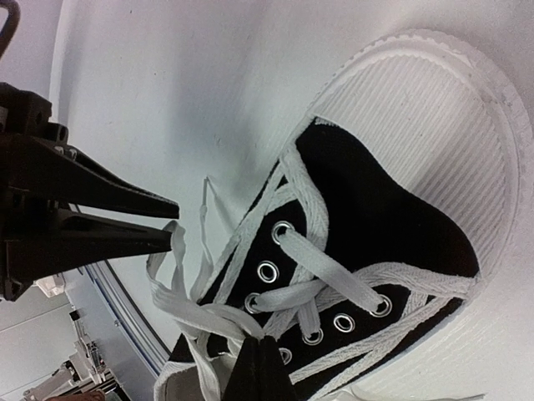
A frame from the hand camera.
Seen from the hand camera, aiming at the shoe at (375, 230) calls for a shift up.
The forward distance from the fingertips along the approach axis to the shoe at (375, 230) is 0.4 inches.
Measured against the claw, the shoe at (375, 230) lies right.
